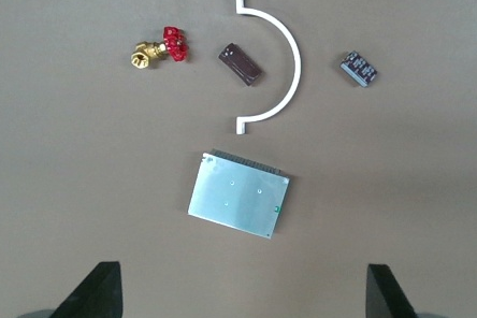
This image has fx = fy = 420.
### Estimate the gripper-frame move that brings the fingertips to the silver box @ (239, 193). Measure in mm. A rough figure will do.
left by 36; down by 72; forward by 442

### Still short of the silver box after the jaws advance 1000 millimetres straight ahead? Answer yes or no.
no

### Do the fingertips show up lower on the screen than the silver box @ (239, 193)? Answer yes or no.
yes

